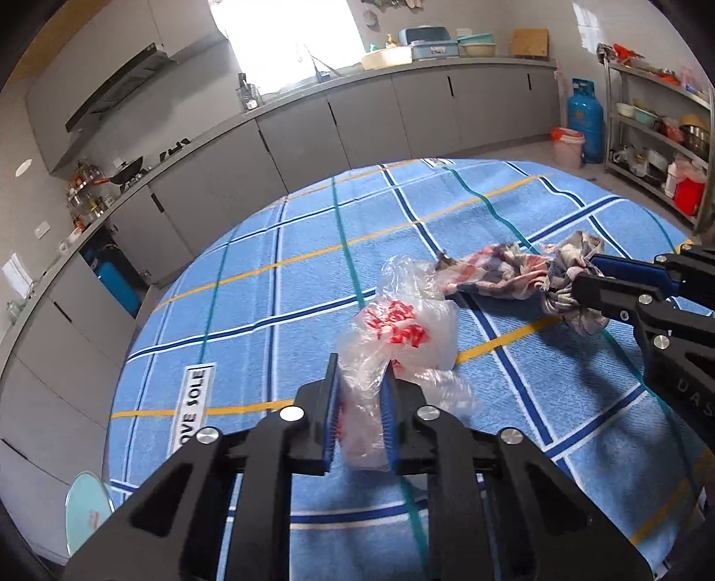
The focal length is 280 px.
Point (388, 366) is at a depth of 0.4 feet.
Checking point (563, 154) against point (282, 304), the farther from the camera turns out to be point (563, 154).
Point (274, 144) appears at a camera distance of 4.7 feet.
The distance between the lens and point (527, 196) is 0.8 feet.
The vector from point (274, 144) to point (282, 304) has a length of 5.1 feet.
